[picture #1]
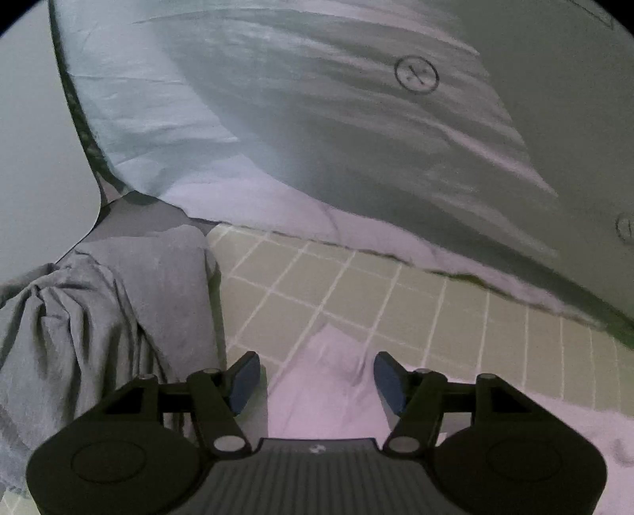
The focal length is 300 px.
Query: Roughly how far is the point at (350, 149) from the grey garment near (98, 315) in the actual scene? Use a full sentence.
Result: The direct distance between the point at (350, 149) and the grey garment near (98, 315) works out to 20.4 centimetres.
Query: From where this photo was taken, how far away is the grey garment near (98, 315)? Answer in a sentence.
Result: The camera's distance to the grey garment near (98, 315) comes out to 12.8 centimetres.
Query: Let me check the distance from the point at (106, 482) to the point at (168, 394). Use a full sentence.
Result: The distance from the point at (106, 482) to the point at (168, 394) is 4.9 centimetres.
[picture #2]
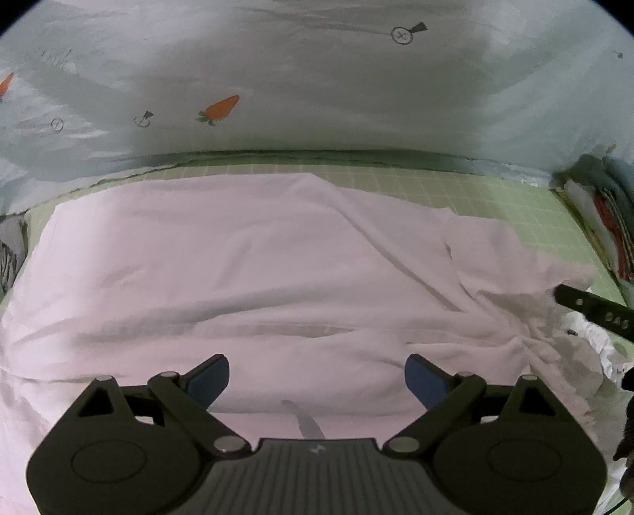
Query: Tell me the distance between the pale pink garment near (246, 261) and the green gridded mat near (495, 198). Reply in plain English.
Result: Straight-line distance, the pale pink garment near (246, 261) to the green gridded mat near (495, 198): 41.0 centimetres.
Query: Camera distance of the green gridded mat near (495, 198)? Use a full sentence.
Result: Measured from the camera, the green gridded mat near (495, 198) is 42.0 centimetres away.
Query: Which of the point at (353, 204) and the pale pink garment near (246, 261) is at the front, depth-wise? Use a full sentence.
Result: Between the pale pink garment near (246, 261) and the point at (353, 204), the nearer to the camera turns out to be the pale pink garment near (246, 261).
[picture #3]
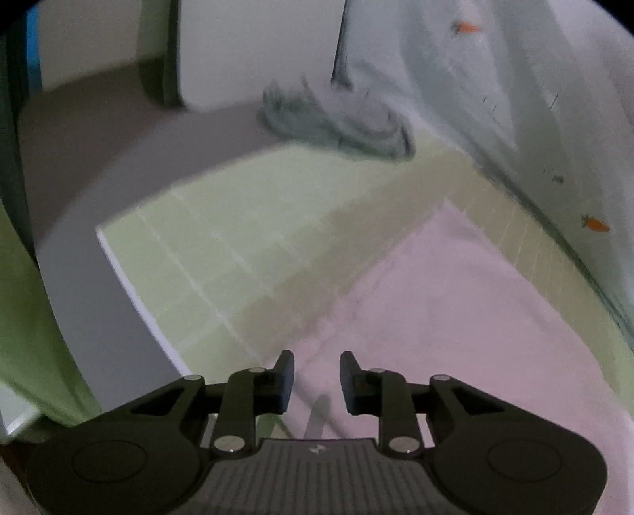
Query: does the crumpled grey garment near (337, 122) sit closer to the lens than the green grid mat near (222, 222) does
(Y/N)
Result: N.
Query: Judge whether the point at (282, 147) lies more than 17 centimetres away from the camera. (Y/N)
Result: Y.
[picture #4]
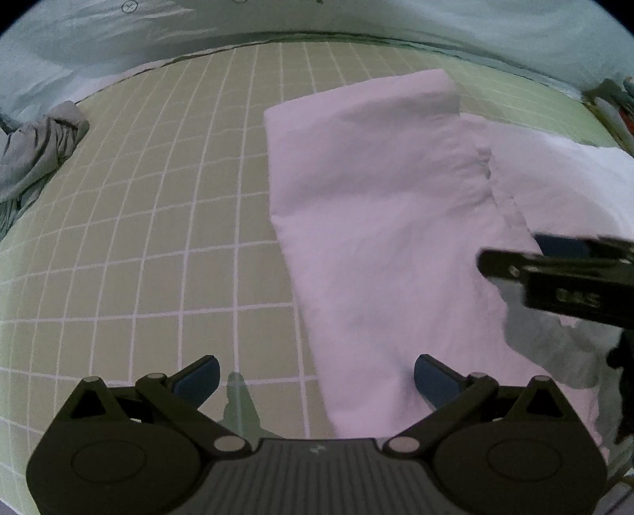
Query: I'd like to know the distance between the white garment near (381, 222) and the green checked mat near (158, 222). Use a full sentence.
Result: The direct distance between the white garment near (381, 222) and the green checked mat near (158, 222) works out to 17.0 centimetres.
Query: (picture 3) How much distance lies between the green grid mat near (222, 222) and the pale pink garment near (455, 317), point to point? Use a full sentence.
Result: The distance from the green grid mat near (222, 222) to the pale pink garment near (455, 317) is 26.1 centimetres.
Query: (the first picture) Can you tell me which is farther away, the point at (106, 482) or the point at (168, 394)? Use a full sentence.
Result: Comparing the point at (168, 394) and the point at (106, 482), the more distant object is the point at (168, 394).
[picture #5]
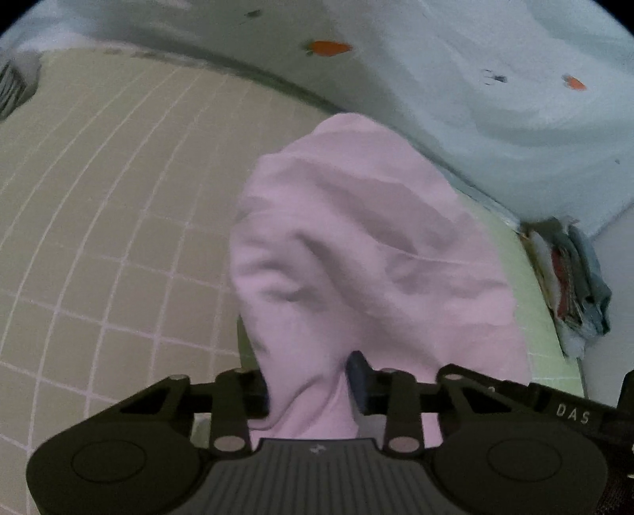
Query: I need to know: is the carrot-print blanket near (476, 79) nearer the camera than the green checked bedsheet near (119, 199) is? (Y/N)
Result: N.
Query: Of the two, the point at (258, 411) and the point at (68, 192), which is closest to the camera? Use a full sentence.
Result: Comparing how far the point at (258, 411) and the point at (68, 192) are from the camera, the nearer is the point at (258, 411).
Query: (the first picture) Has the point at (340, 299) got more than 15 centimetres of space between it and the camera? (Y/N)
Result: Y.
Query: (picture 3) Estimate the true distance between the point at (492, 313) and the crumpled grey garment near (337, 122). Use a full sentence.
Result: distance from the point at (492, 313) to the crumpled grey garment near (337, 122) is roughly 33.5 centimetres
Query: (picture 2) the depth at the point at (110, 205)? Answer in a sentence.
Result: The camera's distance to the point at (110, 205) comes out to 37.8 centimetres.
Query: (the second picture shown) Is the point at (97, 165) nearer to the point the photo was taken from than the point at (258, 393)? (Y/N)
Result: N.
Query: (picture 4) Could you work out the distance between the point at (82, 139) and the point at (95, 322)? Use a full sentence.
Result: The vector from the point at (82, 139) to the point at (95, 322) has a length of 29.5 centimetres.
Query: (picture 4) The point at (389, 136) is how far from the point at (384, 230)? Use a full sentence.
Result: The point at (389, 136) lies at a distance from the point at (384, 230) of about 7.7 centimetres.
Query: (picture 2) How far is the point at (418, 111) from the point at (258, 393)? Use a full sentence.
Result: The segment joining the point at (418, 111) and the point at (258, 393) has a length of 40.7 centimetres.
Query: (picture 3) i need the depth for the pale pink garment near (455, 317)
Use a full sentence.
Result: Looking through the camera, the pale pink garment near (455, 317) is about 28.8 centimetres away.
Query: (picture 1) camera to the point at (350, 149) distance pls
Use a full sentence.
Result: The photo places the point at (350, 149) at a depth of 21.0 centimetres.
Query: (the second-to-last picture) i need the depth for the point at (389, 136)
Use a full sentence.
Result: From the lens, the point at (389, 136) is about 20.3 centimetres away.
